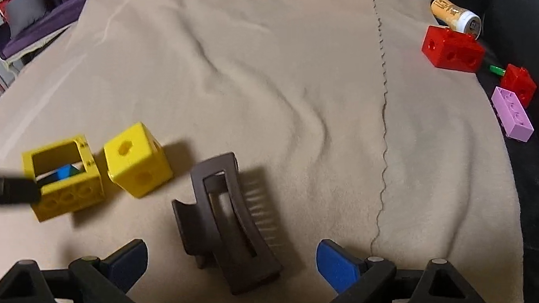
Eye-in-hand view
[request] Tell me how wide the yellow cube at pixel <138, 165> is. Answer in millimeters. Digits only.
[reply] 41
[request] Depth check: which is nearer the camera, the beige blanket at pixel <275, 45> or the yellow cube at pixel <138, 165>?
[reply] yellow cube
